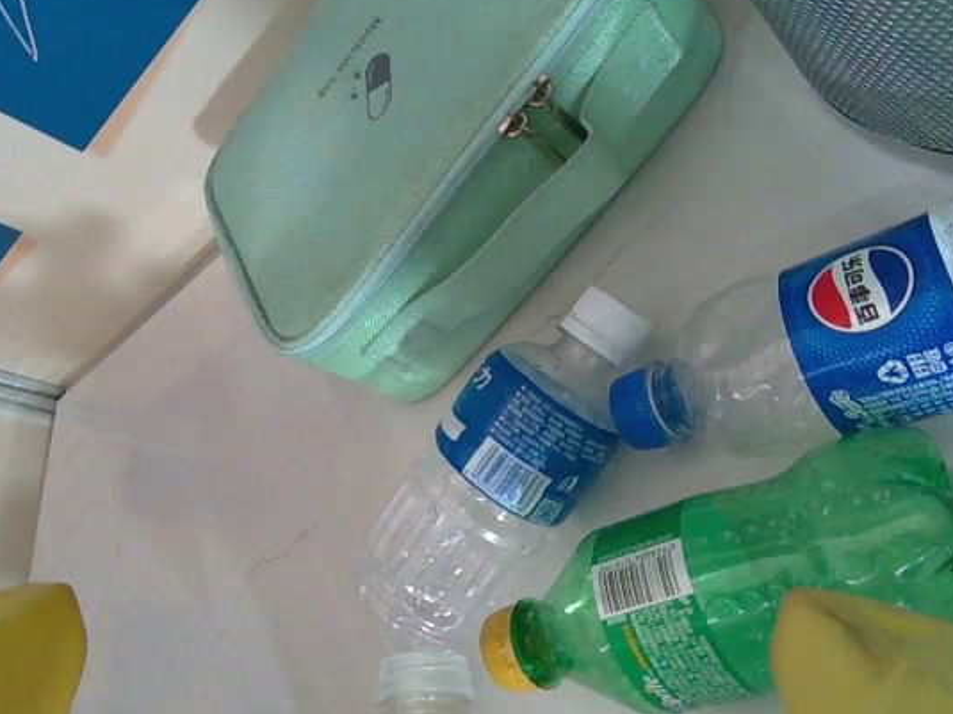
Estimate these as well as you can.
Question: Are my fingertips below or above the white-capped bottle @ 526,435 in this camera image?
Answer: below

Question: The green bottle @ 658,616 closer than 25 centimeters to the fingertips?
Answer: yes

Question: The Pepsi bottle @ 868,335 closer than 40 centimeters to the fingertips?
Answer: yes

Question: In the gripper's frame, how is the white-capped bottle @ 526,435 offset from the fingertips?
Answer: right by 3.7 centimeters, down by 6.4 centimeters, forward by 15.1 centimeters

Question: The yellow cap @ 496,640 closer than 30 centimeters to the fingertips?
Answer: yes

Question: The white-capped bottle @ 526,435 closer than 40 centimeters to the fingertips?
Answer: yes

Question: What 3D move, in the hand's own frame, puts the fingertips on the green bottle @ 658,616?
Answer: right by 6.7 centimeters, down by 8.1 centimeters, forward by 7.9 centimeters

